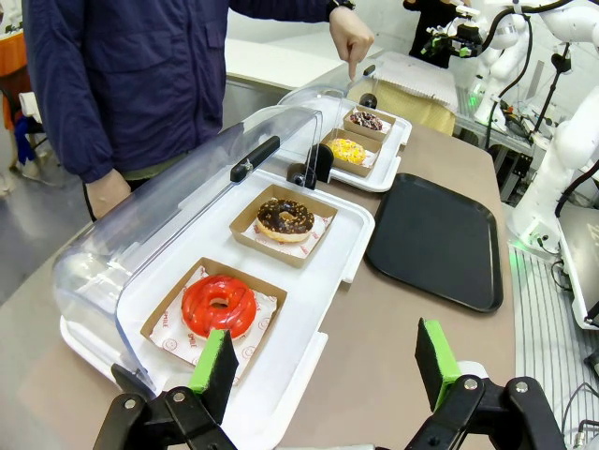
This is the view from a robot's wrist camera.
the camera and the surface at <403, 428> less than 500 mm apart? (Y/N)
Y

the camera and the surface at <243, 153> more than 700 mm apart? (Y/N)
N

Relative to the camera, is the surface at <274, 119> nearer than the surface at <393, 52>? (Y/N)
Y

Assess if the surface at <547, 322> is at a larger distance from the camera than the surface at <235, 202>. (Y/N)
Y

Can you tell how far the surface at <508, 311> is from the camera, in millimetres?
514 mm

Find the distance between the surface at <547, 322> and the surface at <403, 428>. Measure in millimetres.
610 mm

